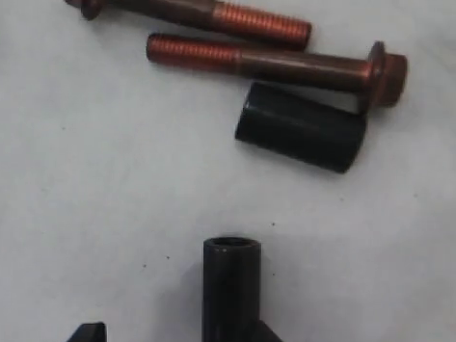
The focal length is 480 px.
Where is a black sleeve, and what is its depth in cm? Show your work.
Location: (300, 127)
Edge pixels: (242, 109), (360, 147)
Size in pixels = √((360 − 242)² + (147 − 109)²) = 124 px
Physical size ≈ 3.4 cm
Depth = focal length × physical size ÷ size in pixels = 480 × 3.4 ÷ 124 = 13.2 cm
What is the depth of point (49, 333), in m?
0.167
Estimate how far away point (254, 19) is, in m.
0.138
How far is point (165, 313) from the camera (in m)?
0.160
